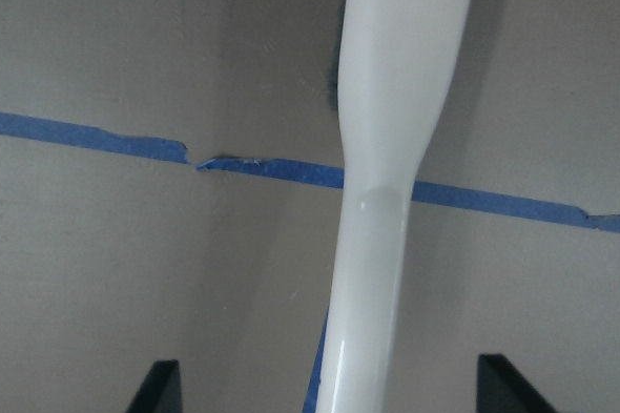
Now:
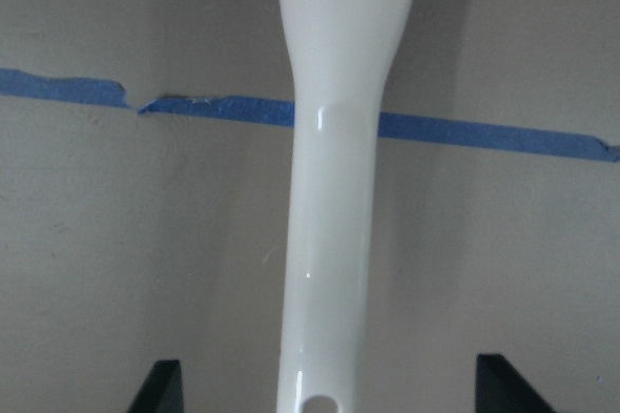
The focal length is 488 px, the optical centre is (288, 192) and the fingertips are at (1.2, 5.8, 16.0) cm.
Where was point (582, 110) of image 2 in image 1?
[568, 185]
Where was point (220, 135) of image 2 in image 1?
[264, 190]
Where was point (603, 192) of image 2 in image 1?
[583, 253]
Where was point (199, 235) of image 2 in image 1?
[237, 274]
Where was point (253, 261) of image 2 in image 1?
[282, 297]
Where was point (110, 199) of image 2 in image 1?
[163, 239]
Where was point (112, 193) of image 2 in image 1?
[166, 235]
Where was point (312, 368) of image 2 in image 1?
[347, 398]
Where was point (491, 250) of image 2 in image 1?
[487, 298]
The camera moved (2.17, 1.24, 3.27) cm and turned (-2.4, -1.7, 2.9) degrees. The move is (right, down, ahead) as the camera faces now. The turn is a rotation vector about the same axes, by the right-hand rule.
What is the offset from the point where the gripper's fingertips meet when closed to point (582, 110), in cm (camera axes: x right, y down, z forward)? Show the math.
In image 1: (568, 185)
Lens distortion: small
Without the rotation = (568, 185) rotated by (2.4, 1.7, -2.9) degrees = (587, 149)
Disparity in y = 149 - 110 = 39 px
Pixels from centre = 149 - 192 = -43 px
Depth = (focal length * move down - pixels from centre * move ahead) / disparity = (488 * 1.24 - (-43) * 3.27) / 39 = (605.12 - (-140.61)) / 39 = 745.73 / 39 = 19.1 cm
Right of the camera = (x - centre x) * depth / focal length = (582 - 288) * 19.1 / 488 = 11.5 cm
Down from the camera = (y - centre y) * depth / focal length = (110 - 192) * 19.1 / 488 = -3.2 cm
Offset = (right, down, depth) - fingertips = (11.5, -3.2, 19.1) - (1.2, 5.8, 16.0) = (10.3, -9.0, 3.1) cm
Would the fingertips close on that exact spot? no
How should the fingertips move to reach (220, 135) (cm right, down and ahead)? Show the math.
In image 1: (264, 190)
Lens distortion: small
Without the rotation = (264, 190) rotated by (2.4, 1.7, -2.9) degrees = (278, 170)
Disparity in x = 278 - 220 = 58 px
Pixels from centre = 278 - 288 = -10 px
Depth = (focal length * move right - pixels from centre * move ahead) / disparity = (488 * 2.17 - (-10) * 3.27) / 58 = (1058.96 - (-32.7)) / 58 = 1091.66 / 58 = 18.8 cm
Right of the camera = (x - centre x) * depth / focal length = (220 - 288) * 18.8 / 488 = -2.6 cm
Down from the camera = (y - centre y) * depth / focal length = (135 - 192) * 18.8 / 488 = -2.2 cm
Offset = (right, down, depth) - fingertips = (-2.6, -2.2, 18.8) - (1.2, 5.8, 16.0) = (-3.8, -8.0, 2.8) cm
Would the fingertips close on that exact spot? no
